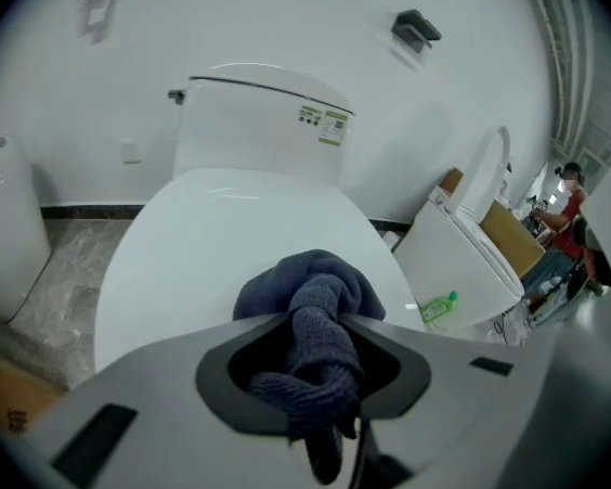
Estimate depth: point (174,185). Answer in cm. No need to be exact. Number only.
22

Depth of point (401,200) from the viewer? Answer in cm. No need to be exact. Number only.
100

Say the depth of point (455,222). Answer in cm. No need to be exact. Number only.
59

